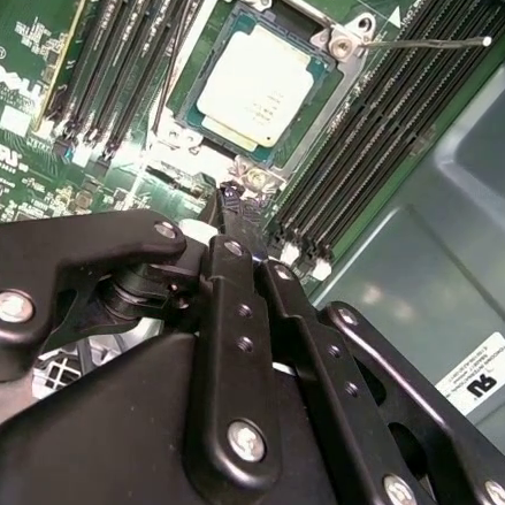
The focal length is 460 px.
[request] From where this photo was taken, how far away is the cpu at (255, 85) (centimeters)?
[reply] 20.3cm
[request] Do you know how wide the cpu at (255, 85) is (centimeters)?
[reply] 4.3cm
